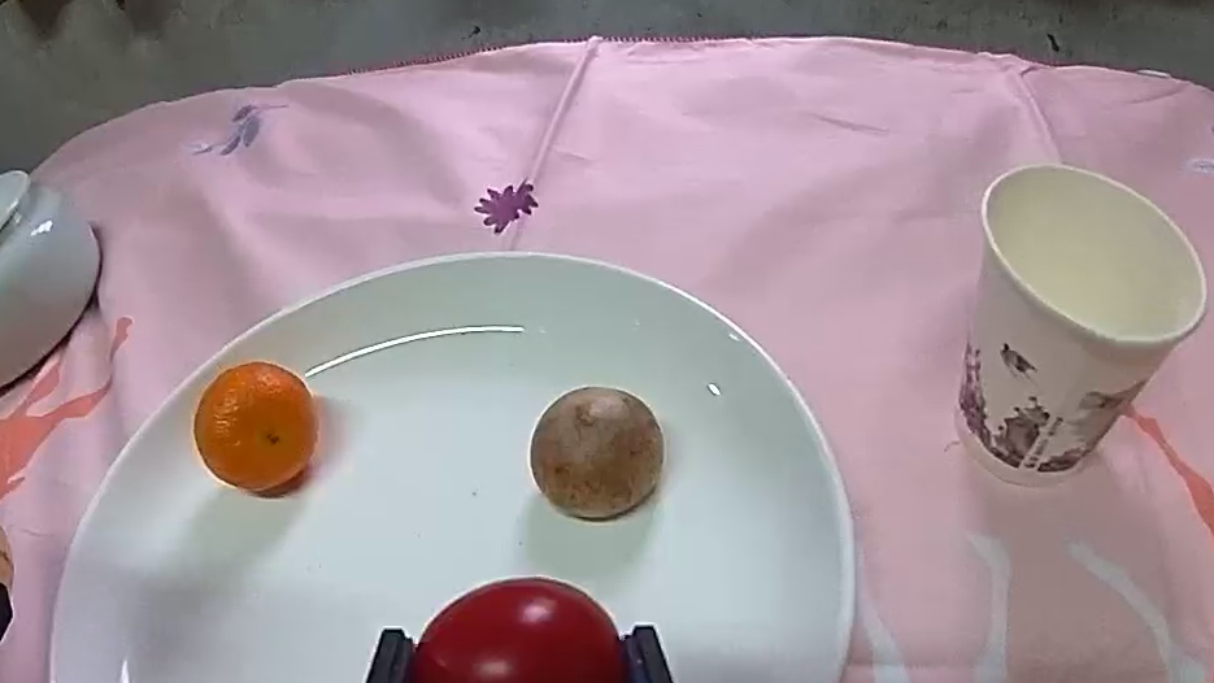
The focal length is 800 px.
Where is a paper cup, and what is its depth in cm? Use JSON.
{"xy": [1092, 279], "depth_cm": 20.0}
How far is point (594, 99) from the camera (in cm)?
39.4
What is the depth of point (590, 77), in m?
0.406
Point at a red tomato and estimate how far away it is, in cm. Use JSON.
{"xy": [516, 671], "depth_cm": 11.1}
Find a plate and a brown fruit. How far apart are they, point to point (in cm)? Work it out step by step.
Plate: at (220, 620), depth ≈ 26.0 cm
Brown fruit: at (595, 455), depth ≈ 23.6 cm
Gap across the image ≈ 13.9 cm
Depth gap = 26.0 − 23.6 = 2.4 cm
Distance = √(gap across the image² + depth gap²) = √(13.9² + 2.4²) = 14.1 cm
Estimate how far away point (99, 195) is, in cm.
47.4
